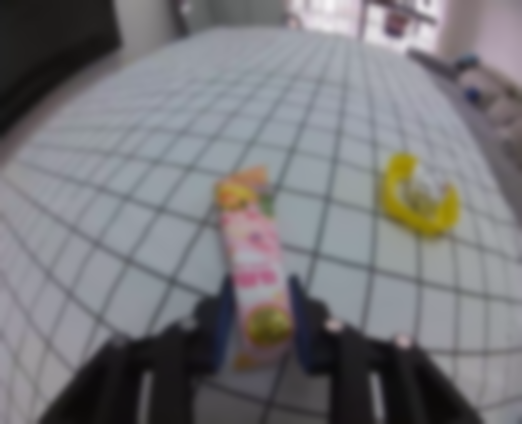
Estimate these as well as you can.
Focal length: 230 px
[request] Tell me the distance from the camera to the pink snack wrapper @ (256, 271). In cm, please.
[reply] 10.7 centimeters, roughly.
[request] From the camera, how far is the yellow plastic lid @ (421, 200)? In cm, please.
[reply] The camera is 14.7 centimeters from the yellow plastic lid @ (421, 200).
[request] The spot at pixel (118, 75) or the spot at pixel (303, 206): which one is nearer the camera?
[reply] Should be the spot at pixel (303, 206).
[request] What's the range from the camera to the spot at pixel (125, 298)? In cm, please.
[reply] It's about 12.2 centimeters away.
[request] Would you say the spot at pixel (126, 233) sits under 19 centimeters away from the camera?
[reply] yes
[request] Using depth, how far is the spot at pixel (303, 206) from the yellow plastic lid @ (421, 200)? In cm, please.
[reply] I'd say 9.5 centimeters.
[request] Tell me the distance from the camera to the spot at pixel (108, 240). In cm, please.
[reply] Depth: 14.8 centimeters.
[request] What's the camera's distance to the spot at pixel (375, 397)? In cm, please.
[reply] Approximately 8.5 centimeters.
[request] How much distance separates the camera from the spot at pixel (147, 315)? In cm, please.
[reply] About 11.6 centimeters.
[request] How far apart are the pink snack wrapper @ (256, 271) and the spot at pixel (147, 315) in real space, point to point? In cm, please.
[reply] 7.4 centimeters
